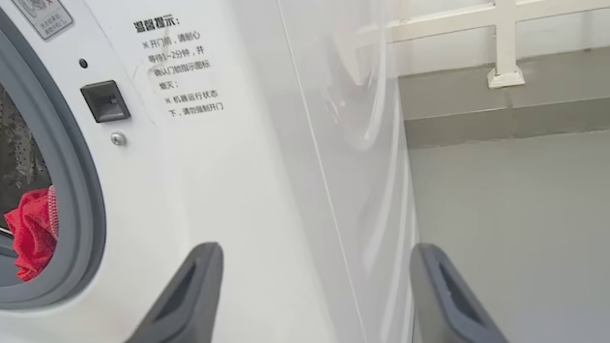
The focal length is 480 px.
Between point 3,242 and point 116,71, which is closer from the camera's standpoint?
point 116,71

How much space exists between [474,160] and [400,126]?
0.38m

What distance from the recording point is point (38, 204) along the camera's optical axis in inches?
13.57

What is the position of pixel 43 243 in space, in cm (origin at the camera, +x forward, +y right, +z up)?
(35.2, -19.7, -5.5)

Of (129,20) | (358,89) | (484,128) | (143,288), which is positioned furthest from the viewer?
(484,128)

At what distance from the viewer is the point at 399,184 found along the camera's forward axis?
544 millimetres

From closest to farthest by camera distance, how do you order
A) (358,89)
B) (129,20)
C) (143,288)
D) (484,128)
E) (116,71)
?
(129,20)
(116,71)
(143,288)
(358,89)
(484,128)

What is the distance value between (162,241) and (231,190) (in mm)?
84

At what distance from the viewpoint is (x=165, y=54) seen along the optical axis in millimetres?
203

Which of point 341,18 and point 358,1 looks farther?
point 358,1

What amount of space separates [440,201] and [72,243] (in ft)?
2.14

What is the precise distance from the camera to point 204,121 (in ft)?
0.71

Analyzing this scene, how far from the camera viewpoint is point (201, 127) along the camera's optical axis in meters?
0.22

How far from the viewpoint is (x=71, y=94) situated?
0.25 m

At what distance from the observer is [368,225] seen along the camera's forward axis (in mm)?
385

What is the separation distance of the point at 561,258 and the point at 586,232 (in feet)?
0.23

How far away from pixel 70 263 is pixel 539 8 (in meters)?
0.86

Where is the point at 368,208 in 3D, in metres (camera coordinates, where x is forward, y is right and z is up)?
(0.388, 0.053, -0.031)

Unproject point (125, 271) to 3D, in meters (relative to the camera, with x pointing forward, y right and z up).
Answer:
(0.321, -0.122, -0.069)

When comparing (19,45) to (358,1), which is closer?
(19,45)

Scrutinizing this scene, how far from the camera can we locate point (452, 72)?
39.99 inches

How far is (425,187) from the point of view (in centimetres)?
87.0

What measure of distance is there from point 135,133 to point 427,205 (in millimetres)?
660
